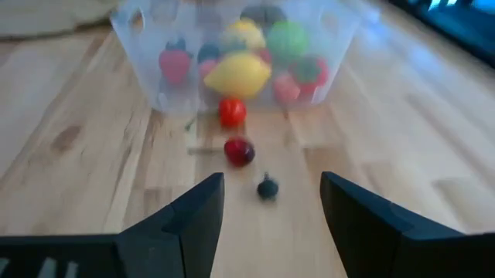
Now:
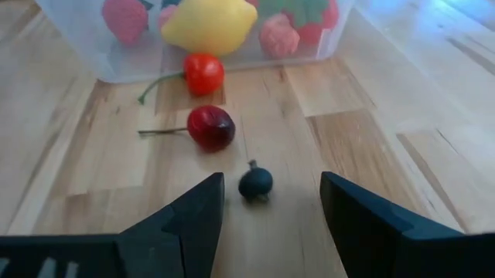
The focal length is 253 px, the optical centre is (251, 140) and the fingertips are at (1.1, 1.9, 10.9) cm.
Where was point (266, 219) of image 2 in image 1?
[273, 212]
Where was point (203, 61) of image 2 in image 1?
[233, 104]
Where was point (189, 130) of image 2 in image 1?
[225, 152]
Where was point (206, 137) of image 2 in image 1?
[237, 158]
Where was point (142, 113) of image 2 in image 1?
[188, 137]
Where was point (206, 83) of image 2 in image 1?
[234, 119]
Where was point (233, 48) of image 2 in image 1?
[253, 94]
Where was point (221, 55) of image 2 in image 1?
[244, 99]
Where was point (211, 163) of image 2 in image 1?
[238, 175]
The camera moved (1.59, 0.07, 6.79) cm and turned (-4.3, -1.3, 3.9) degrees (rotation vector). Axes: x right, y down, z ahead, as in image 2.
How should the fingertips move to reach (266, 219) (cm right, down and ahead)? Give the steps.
Match in image 1: (273, 212)
Lens distortion: small
Without the rotation = (273, 212) rotated by (4.3, 1.3, -3.9) degrees = (282, 190)
Shift in y = 190 - 219 = -29 px
Pixels from centre = 190 - 140 = 50 px
Depth = (focal length * move down - pixels from centre * move ahead) / shift = (253 * 0.07 - 50 * 6.79) / (-29) = (17.71 - 339.5) / (-29) = -321.79 / (-29) = 11.1 cm
Right of the camera = (x - centre x) * depth / focal length = (266 - 251) * 11.1 / 253 = 0.7 cm
Down from the camera = (y - centre y) * depth / focal length = (219 - 140) * 11.1 / 253 = 3.5 cm
Offset = (right, down, depth) - fingertips = (0.7, 3.5, 11.1) - (1.1, 1.9, 10.9) = (-0.4, 1.6, 0.2) cm
Is that point where the fingertips would close? maybe
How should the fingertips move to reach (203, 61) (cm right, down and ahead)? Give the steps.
Match in image 1: (233, 104)
Lens distortion: small
Without the rotation = (233, 104) rotated by (4.3, 1.3, -3.9) degrees = (235, 86)
Shift in x = 235 - 203 = 32 px
Pixels from centre = 235 - 251 = -16 px
Depth = (focal length * move right - pixels from centre * move ahead) / shift = (253 * 1.59 - (-16) * 6.79) / 32 = (402.27 - (-108.64)) / 32 = 510.91 / 32 = 16.0 cm
Right of the camera = (x - centre x) * depth / focal length = (203 - 251) * 16.0 / 253 = -3.0 cm
Down from the camera = (y - centre y) * depth / focal length = (61 - 140) * 16.0 / 253 = -5.0 cm
Offset = (right, down, depth) - fingertips = (-3.0, -5.0, 16.0) - (1.1, 1.9, 10.9) = (-4.1, -6.9, 5.1) cm
Is that point where the fingertips would close? no
